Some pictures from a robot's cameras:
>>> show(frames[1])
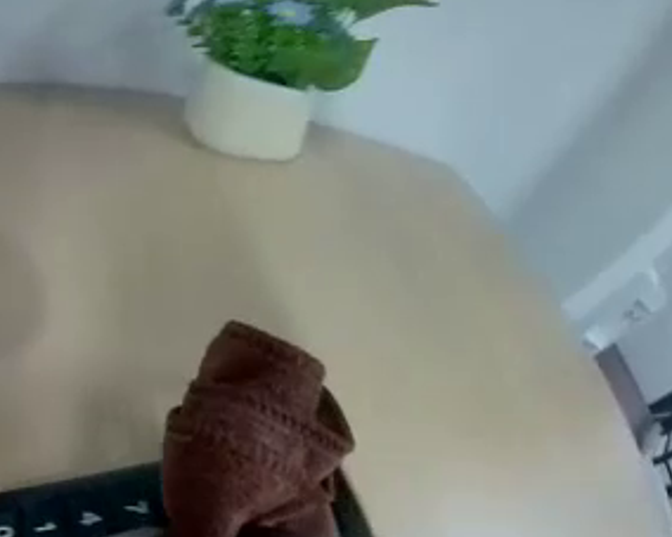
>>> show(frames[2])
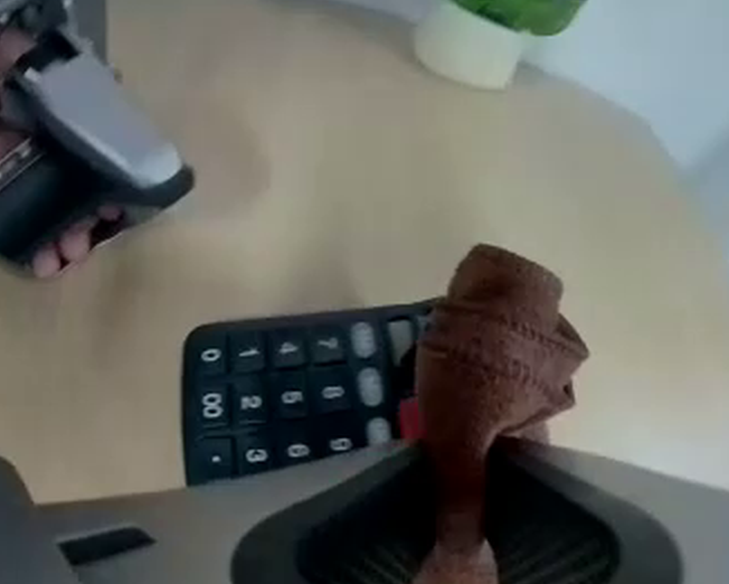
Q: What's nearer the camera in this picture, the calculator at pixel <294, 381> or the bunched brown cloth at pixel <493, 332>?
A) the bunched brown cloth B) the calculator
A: A
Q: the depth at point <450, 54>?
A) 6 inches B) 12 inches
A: B
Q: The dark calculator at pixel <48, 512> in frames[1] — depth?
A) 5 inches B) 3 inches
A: B
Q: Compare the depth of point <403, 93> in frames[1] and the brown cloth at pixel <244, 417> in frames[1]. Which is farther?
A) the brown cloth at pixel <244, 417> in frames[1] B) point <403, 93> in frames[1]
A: B
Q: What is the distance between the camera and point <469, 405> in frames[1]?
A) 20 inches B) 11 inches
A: B
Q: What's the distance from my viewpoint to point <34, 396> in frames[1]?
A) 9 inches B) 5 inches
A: B
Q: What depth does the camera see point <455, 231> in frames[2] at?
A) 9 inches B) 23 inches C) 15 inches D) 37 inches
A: A
